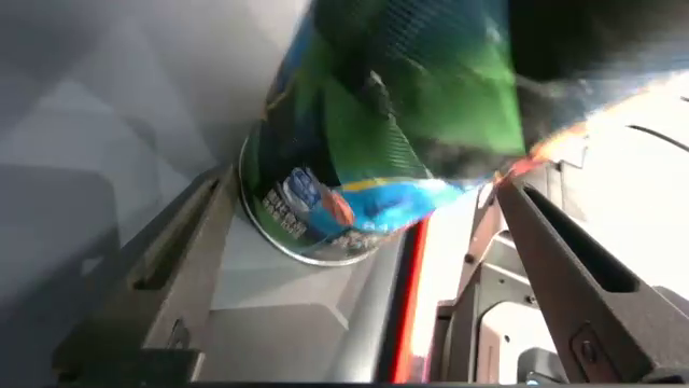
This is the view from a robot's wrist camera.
Operator: What's the depth of pixel <52, 265> in this frame, in cm?
Robot: about 9.4 cm
Operator: Where along the depth axis is pixel <152, 16>, counting from the camera, in cm?
Robot: about 13.1 cm
Operator: Looking at this photo, what's the depth of pixel <60, 247>, in cm?
Robot: about 9.6 cm
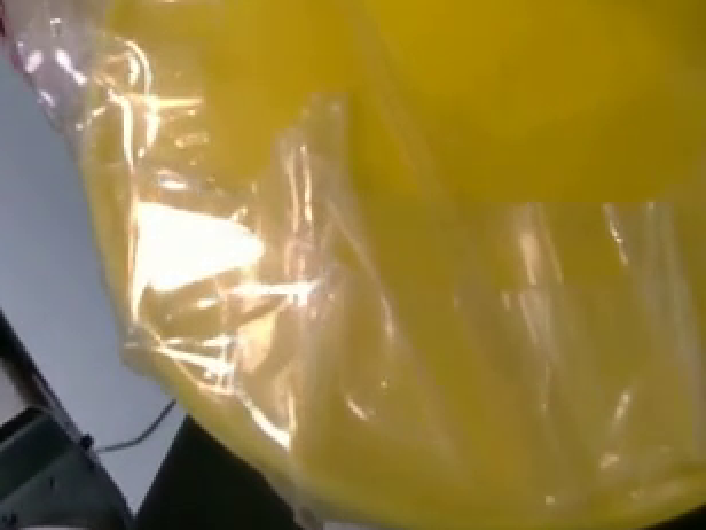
Operator: What's the depth of pixel <24, 473> in this frame, in cm?
Robot: about 50.8 cm
Operator: Where along the depth axis is pixel <21, 118>, counting from the camera, in cm?
Robot: about 181.4 cm
Operator: Looking at this photo, what's the depth of pixel <12, 418>, in cm?
Robot: about 50.6 cm
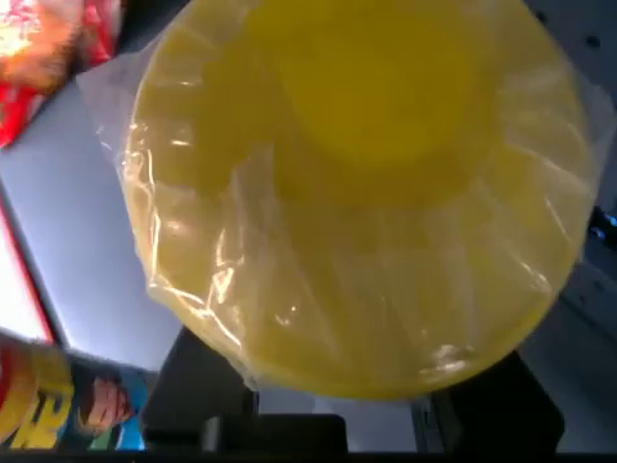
Operator: What's the depth of pixel <599, 359> in this frame, in cm?
Robot: about 26.5 cm
Operator: Where along the depth axis is pixel <62, 19>, counting from the camera, in cm?
Robot: about 40.3 cm
Operator: Looking at this photo, what's the depth of pixel <59, 266>, in cm?
Robot: about 34.6 cm
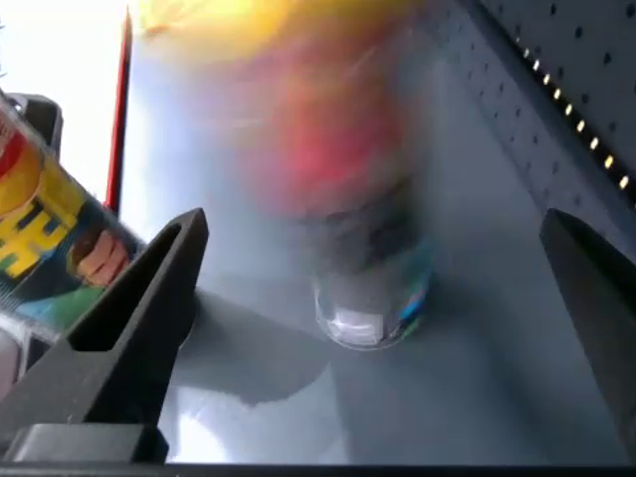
Operator: What's the depth of pixel <159, 217> in this frame, in cm?
Robot: about 33.2 cm
Operator: Where along the depth axis is pixel <623, 372>, counting from the camera, in cm?
Robot: about 8.2 cm
Operator: Looking at this photo, what's the depth of pixel <180, 440>, in cm?
Robot: about 24.3 cm
